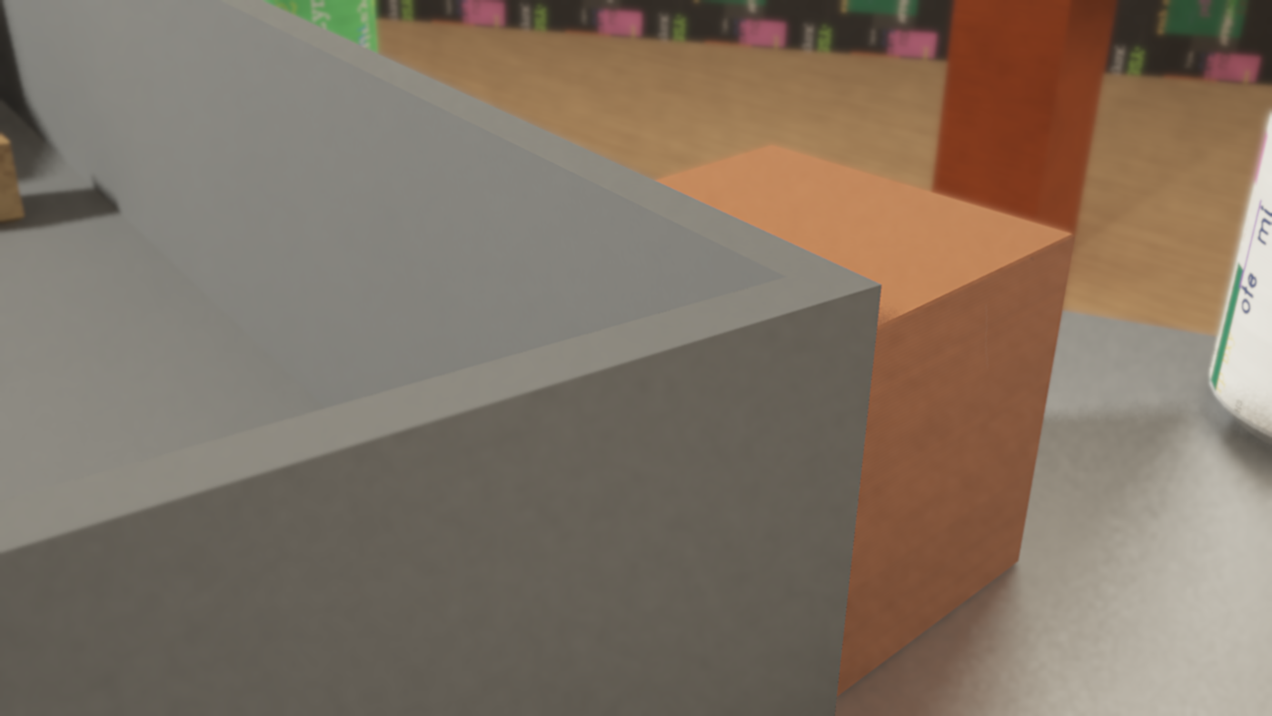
What's the distance from my viewpoint to the spot at (510, 408)? Report lengths in inches. Answer: 4.4
how far away is the spot at (192, 528) from the camera in this shot
Report lengths in inches. Answer: 3.8
Say which is nearer to the lens: the spot at (790, 551) or the spot at (896, 138). Answer: spot at (790, 551)
depth of the spot at (508, 418)
Report lengths in inches. Answer: 4.4
How far away from the viewer does the spot at (177, 436) sit? Report lengths in inches. Answer: 9.7
Depth estimate for the spot at (779, 335), please. Report lengths in inches. Answer: 5.0
Please compute the straight-line distance between the spot at (508, 418) and the spot at (177, 436). Report lengths in inches. Answer: 6.1
